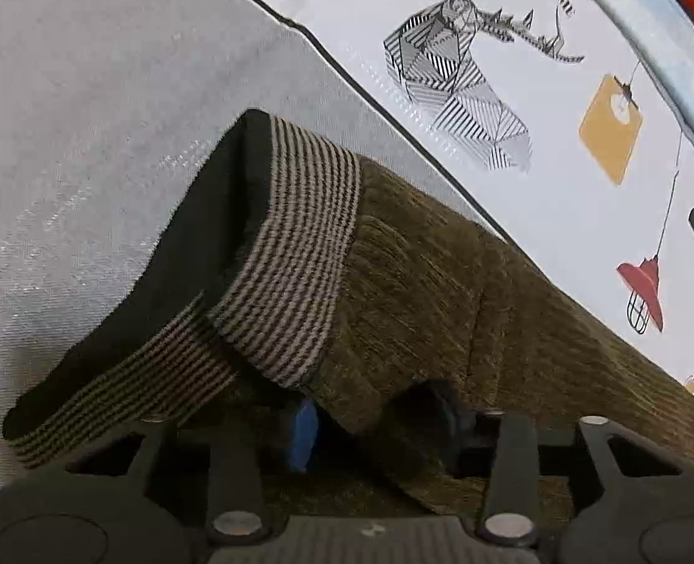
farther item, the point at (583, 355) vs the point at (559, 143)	the point at (559, 143)
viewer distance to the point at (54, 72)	180 millimeters
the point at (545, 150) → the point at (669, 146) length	217 millimeters
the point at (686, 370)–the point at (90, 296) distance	453 millimeters
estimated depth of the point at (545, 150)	294 millimeters
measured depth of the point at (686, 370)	333 millimeters
